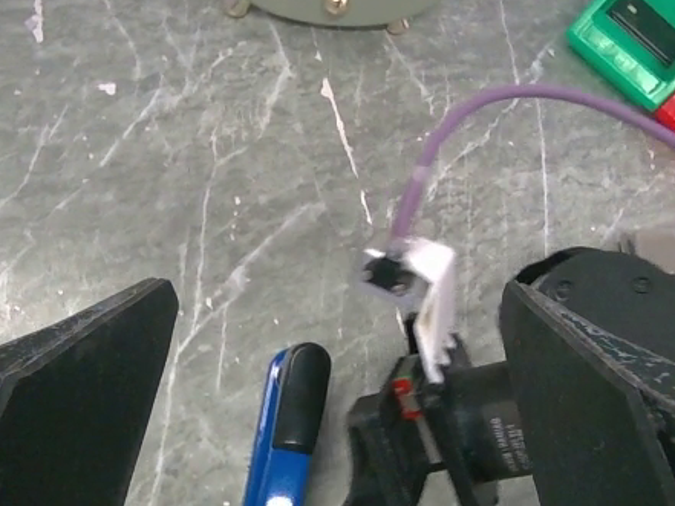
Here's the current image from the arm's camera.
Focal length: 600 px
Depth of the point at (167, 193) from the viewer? around 44.8 centimeters
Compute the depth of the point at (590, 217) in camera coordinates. around 54.4 centimeters
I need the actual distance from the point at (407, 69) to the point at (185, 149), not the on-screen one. around 22.3 centimeters
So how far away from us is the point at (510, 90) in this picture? around 57.0 centimeters
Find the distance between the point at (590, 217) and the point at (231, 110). around 33.5 centimeters
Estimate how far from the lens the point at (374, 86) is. around 53.6 centimeters
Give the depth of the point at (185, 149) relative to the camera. around 46.5 centimeters
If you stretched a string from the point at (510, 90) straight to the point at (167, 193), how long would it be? around 33.8 centimeters
